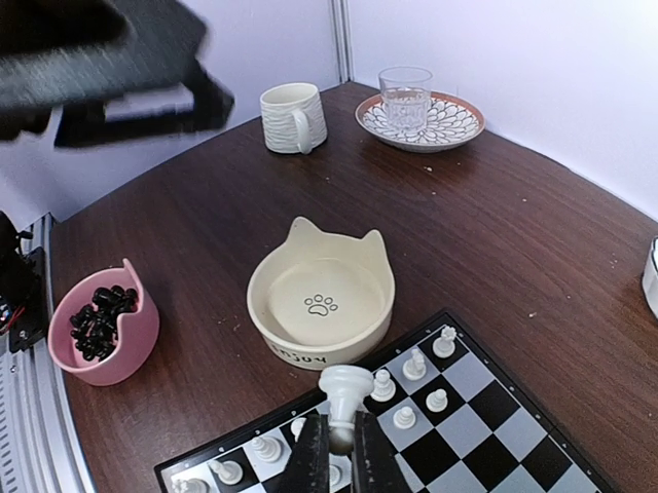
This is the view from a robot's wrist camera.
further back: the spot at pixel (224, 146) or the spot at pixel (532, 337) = spot at pixel (224, 146)
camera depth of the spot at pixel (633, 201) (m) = 0.394
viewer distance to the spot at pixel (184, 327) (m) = 0.322
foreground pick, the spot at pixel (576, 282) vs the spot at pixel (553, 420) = spot at pixel (553, 420)
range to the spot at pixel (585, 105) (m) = 0.394
